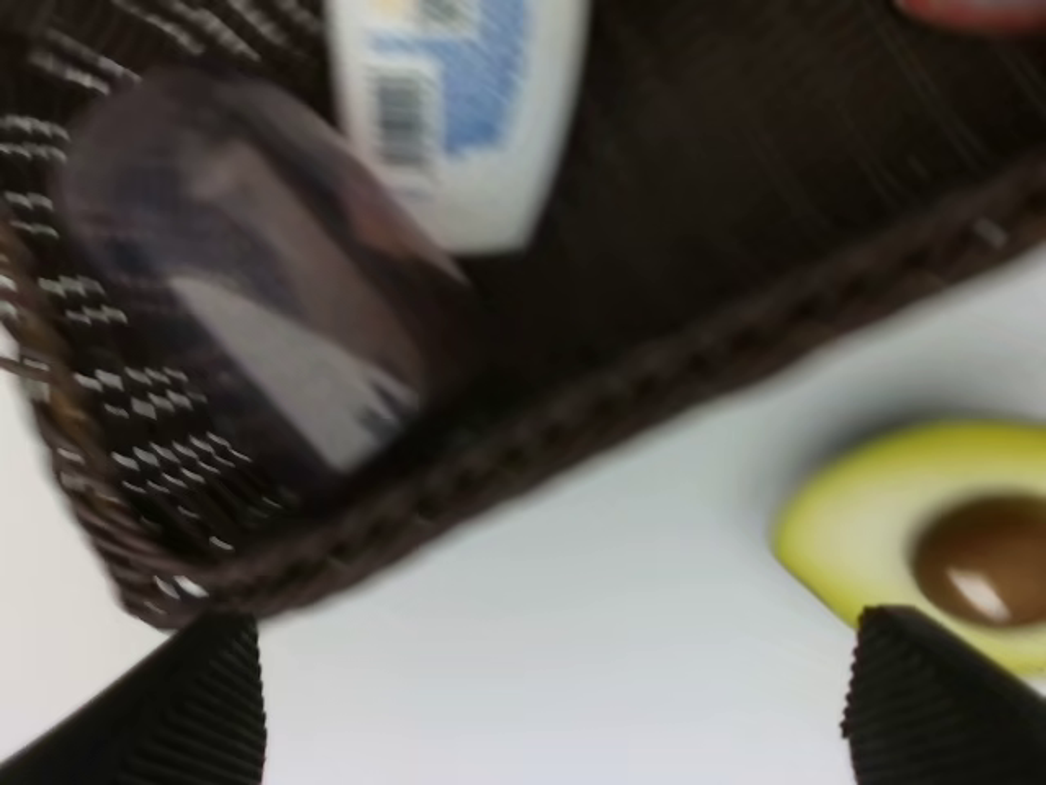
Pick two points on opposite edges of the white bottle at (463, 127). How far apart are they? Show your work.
Actual size: about 5.6 cm
Opposite edges: (345, 127), (567, 127)
Apparent size = 567 - 345 = 222 px
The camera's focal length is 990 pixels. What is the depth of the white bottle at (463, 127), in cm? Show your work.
Depth = focal length * actual size / apparent size = 990 * 5.6 / 222 = 25.0 cm
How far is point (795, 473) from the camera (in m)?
0.271
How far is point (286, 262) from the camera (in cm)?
22.9
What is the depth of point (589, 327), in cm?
27.9
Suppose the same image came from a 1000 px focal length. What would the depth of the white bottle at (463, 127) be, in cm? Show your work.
Depth = focal length * actual size / apparent size = 1000 * 5.6 / 222 = 25.2 cm
